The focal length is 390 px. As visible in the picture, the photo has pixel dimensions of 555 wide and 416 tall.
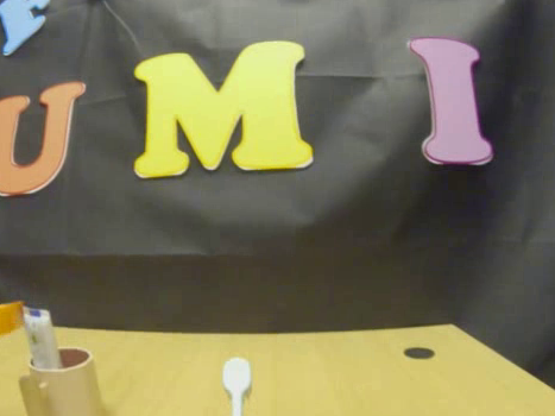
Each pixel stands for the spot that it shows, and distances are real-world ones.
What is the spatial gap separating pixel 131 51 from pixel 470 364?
0.993 m

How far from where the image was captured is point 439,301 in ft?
2.356

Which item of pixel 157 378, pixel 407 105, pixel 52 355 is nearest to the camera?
pixel 52 355

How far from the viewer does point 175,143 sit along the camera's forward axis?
2.479ft

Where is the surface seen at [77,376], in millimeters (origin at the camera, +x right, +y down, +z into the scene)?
(-202, 187, 312)

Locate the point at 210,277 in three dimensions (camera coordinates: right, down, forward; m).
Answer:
(-0.131, 0.154, 0.733)

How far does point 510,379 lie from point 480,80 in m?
0.633

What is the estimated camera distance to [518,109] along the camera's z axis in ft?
2.185

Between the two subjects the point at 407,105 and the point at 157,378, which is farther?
the point at 407,105

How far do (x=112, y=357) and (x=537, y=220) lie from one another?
884 mm

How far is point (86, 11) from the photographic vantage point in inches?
32.15

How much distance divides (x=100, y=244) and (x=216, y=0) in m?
0.702

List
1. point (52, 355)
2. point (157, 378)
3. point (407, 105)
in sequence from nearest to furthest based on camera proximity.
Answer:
point (52, 355)
point (157, 378)
point (407, 105)

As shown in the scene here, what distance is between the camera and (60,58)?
805 millimetres

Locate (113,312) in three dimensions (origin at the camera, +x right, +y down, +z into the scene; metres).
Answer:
(-0.353, 0.247, 0.738)

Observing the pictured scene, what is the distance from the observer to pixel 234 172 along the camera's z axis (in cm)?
74.1

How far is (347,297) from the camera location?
0.729 m

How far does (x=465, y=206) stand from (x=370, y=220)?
200 millimetres

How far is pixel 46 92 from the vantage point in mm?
793

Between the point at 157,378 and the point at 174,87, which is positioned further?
the point at 174,87

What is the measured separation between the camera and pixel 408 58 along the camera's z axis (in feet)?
2.321

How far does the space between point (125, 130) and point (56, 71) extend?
313 millimetres

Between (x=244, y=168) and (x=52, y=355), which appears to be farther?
(x=244, y=168)
